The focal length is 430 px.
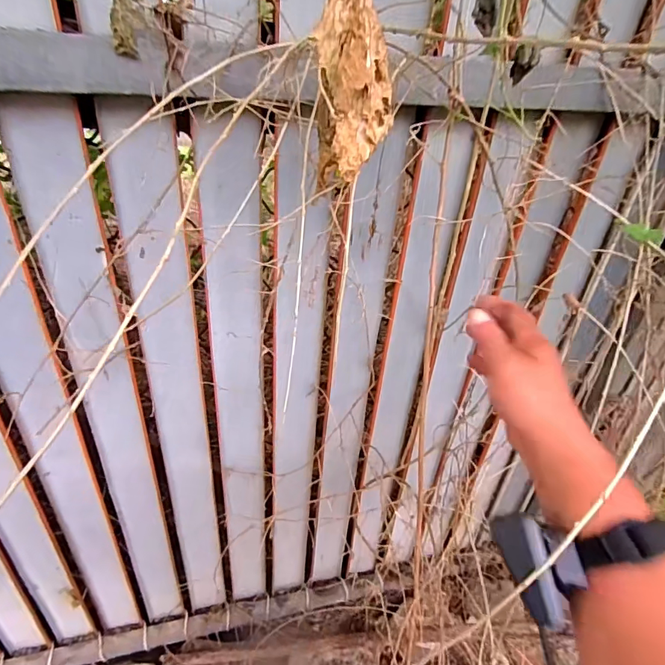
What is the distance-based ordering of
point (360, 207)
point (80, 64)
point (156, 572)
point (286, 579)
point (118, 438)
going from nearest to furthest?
point (80, 64)
point (360, 207)
point (118, 438)
point (156, 572)
point (286, 579)

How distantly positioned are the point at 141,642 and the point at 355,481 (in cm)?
65.8

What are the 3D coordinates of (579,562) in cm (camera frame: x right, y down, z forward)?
(15.9, 15.0, 28.8)

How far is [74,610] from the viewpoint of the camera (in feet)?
2.952

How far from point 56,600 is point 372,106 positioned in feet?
3.666

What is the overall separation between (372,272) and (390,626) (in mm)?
947

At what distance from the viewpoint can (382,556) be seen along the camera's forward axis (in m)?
1.165

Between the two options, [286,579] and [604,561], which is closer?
[604,561]

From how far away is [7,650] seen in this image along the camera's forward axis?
89.9 centimetres

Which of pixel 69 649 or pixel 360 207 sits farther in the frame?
pixel 69 649

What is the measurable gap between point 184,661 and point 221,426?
0.661m

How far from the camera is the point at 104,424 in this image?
0.704 metres

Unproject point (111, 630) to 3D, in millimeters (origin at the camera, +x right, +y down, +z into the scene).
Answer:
(-530, 714, 971)

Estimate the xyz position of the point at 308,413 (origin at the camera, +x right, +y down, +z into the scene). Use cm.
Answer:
(-4.7, 14.8, 78.1)

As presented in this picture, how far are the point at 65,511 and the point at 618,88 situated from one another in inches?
42.14

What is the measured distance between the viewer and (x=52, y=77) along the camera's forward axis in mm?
409

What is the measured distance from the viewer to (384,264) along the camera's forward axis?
679 mm

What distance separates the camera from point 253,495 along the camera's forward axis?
853 millimetres

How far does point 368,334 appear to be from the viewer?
740 mm

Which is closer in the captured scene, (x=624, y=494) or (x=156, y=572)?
(x=624, y=494)

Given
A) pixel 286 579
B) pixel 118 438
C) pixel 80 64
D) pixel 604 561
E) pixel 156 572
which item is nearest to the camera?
pixel 604 561

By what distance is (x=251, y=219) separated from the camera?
595 mm

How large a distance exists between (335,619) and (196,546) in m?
0.430
